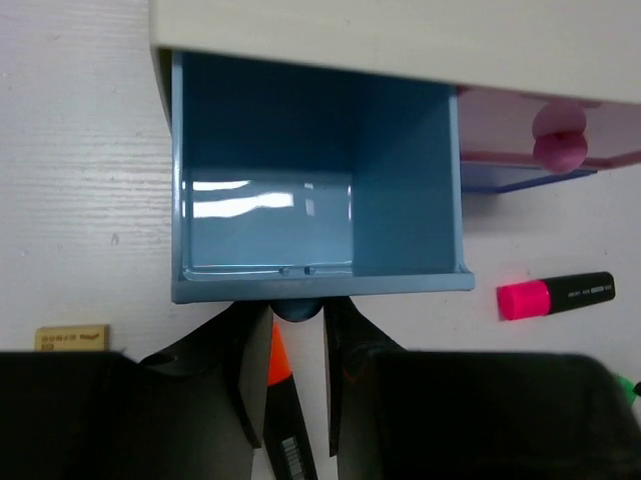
The camera is separated from the surface at (602,201) by 32.4 cm.
The range from the camera to the surface at (422,149) is 11.2 cm.
The real-world distance between the surface at (422,149) and the surface at (113,138) is approximately 18.6 cm.
The depth of the surface at (479,313) is 28.6 cm.
Comparing the surface at (563,217) and the surface at (142,245), the more distant object is the surface at (563,217).
The depth of the surface at (168,283) is 22.8 cm.
The surface at (113,138) is at a depth of 22.4 cm.
